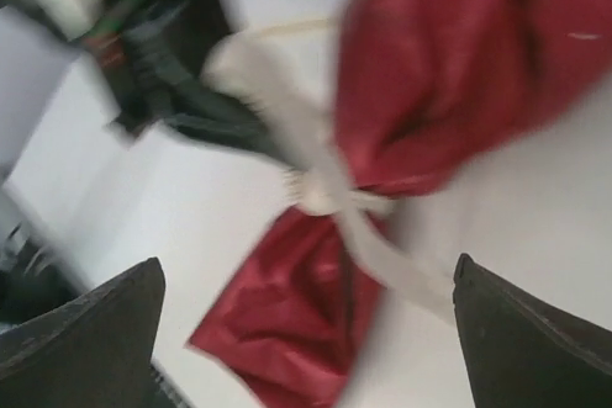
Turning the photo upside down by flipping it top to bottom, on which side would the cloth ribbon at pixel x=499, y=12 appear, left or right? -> right
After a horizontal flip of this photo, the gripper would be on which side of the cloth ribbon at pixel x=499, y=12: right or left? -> right
